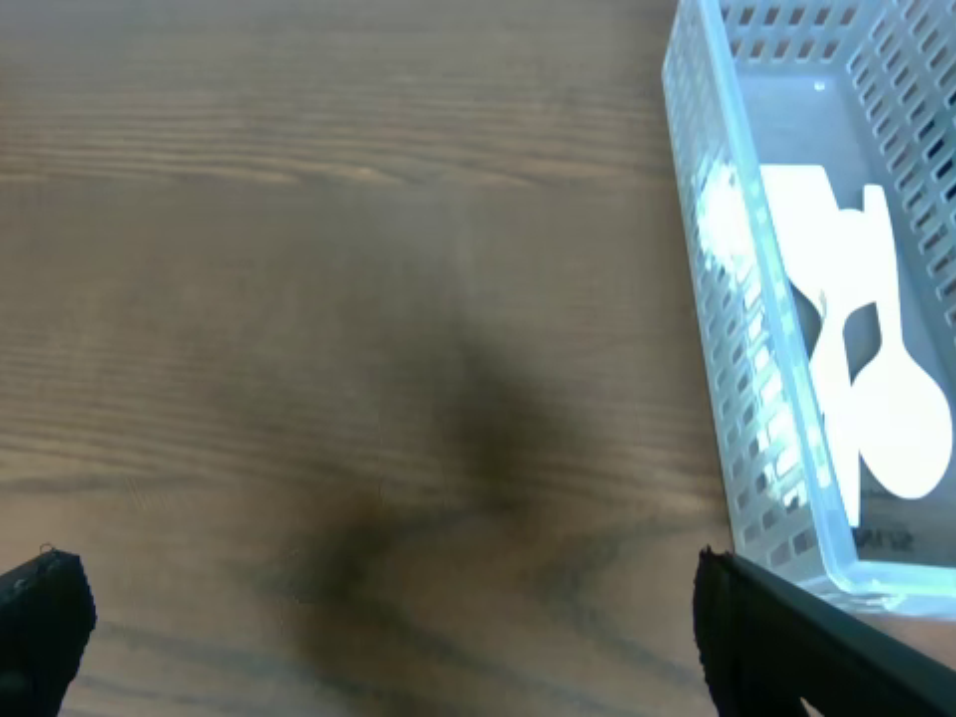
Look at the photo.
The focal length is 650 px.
[request] Does the spoon at pixel <903, 427> lie closer than 12 centimeters to the tips of the claw? True or false?
[reply] false
